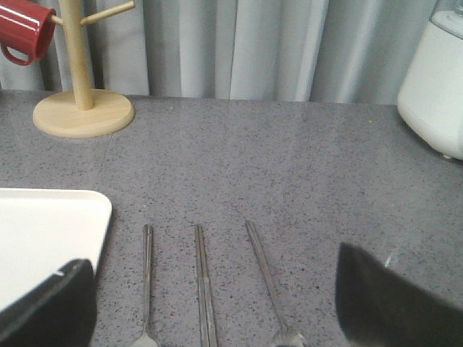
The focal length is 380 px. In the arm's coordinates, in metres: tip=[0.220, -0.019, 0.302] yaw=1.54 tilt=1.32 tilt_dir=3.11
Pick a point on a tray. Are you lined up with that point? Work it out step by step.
Tray: at (26, 227)
Where the gripper would land if lowered vertically: below the image
Offset right in the image: about -0.193 m
Offset up in the image: about 0.221 m
Image right, in the arm's axes = (cos(yaw), sin(yaw)) = (cos(1.54), sin(1.54)) = (0.031, 1.000)
Image up, in the arm's axes = (-sin(yaw), cos(yaw)) = (-1.000, 0.031)
Move = offset right * image right + offset up * image up = -0.193 * (0.031, 1.000) + 0.221 * (-1.000, 0.031) = (-0.227, -0.186) m
Goal = tip + move = (0.220, -0.019) + (-0.227, -0.186) = (-0.007, -0.205) m
Length of the move = sqrt((-0.227)^2 + (-0.186)^2) = 0.293 m
Lined up (within 0.02 m)? 0.293 >= 0.02, so no
